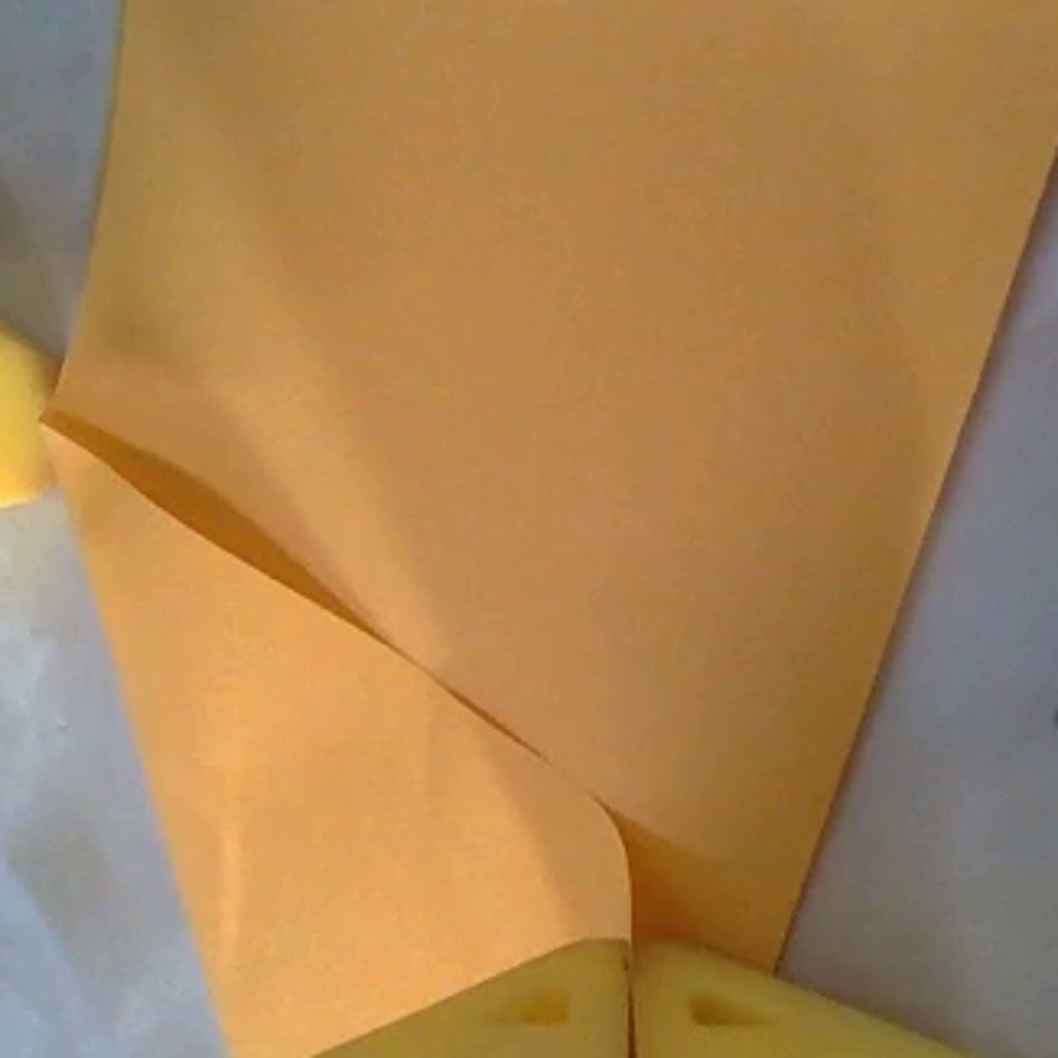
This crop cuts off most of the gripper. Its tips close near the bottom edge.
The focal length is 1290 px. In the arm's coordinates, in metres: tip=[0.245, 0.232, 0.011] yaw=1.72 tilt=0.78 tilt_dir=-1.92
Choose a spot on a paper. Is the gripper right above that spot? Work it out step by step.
Paper: at (555, 222)
Spot straight below the gripper: (650, 999)
Error right in the picture: about -0.007 m
Error up in the picture: about 0.058 m
Picture right, in the arm's axes = (cos(yaw), sin(yaw)) = (cos(1.72), sin(1.72)) = (-0.149, 0.989)
Picture up, in the arm's axes = (-sin(yaw), cos(yaw)) = (-0.989, -0.149)
Move = error right * picture right + error up * picture up = -0.007 * (-0.149, 0.989) + 0.058 * (-0.989, -0.149) = (-0.056, -0.016) m
New position = tip + move = (0.245, 0.232) + (-0.056, -0.016) = (0.189, 0.216) m
Length of the move = sqrt((-0.056)^2 + (-0.016)^2) = 0.058 m
Lined up (within 0.02 m)? 0.058 >= 0.02, so no
